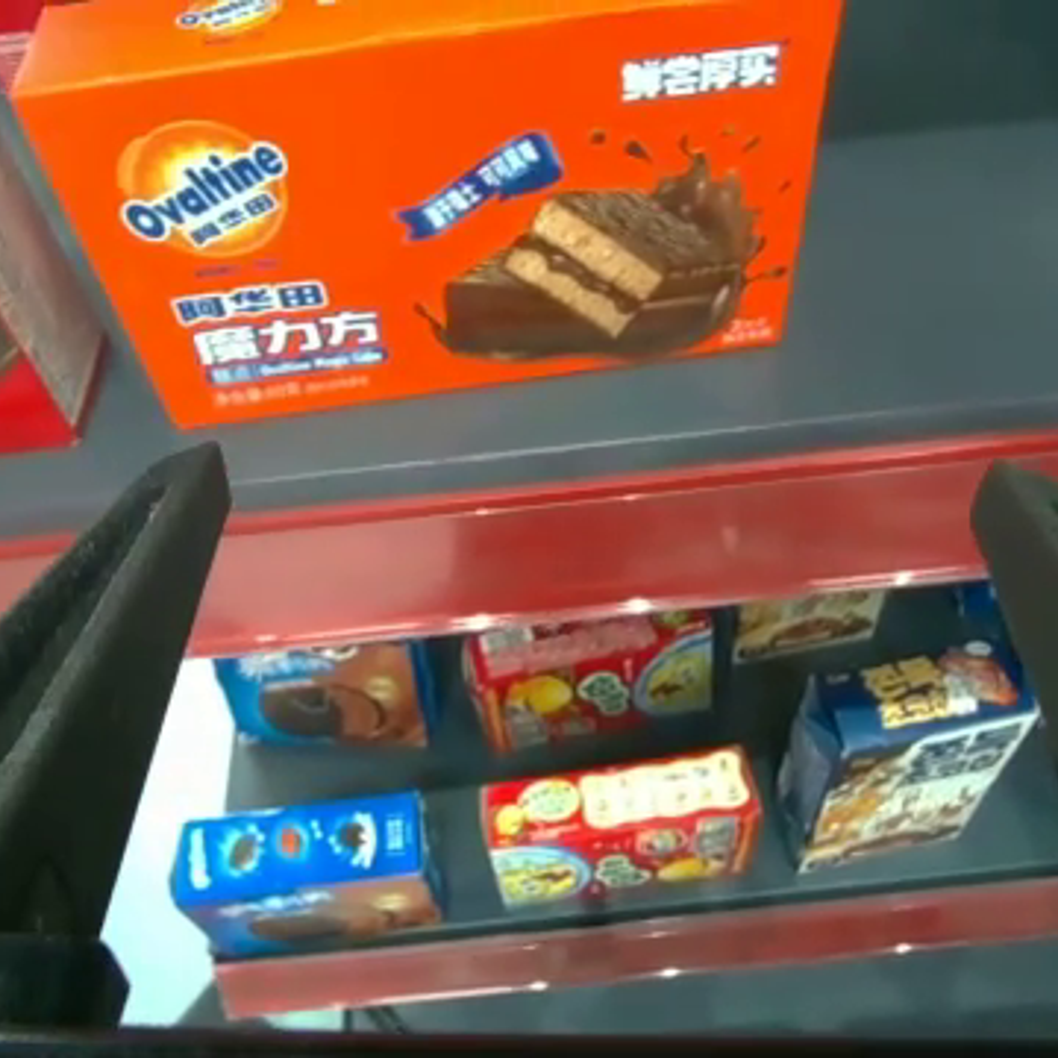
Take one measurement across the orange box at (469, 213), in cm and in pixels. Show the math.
True size: about 14.9 cm
Endpoints: (69, 213), (803, 213)
Apparent size = 803 - 69 = 734 px
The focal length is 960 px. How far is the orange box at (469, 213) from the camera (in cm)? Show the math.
Distance from the camera = focal length * true size / apparent size = 960 * 14.9 / 734 = 19.5 cm
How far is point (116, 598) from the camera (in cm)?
9.7
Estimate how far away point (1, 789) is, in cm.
7.7
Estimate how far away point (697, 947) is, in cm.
49.8
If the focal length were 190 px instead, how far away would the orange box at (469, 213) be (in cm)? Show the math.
Distance from the camera = focal length * true size / apparent size = 190 * 14.9 / 734 = 3.9 cm
